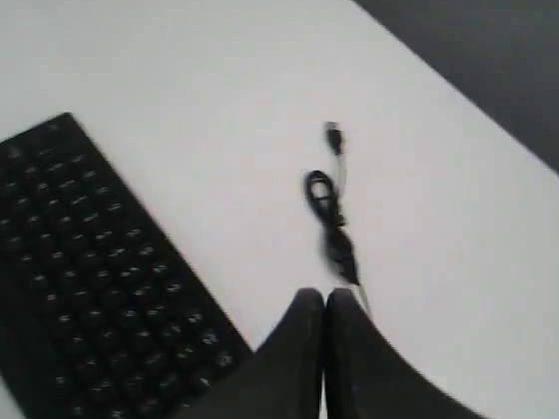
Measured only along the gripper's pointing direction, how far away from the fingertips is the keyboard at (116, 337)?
About 19.8 centimetres.
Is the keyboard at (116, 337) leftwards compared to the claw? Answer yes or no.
yes
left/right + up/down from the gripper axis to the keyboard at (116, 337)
Left by 14.2 centimetres, down by 13.1 centimetres.
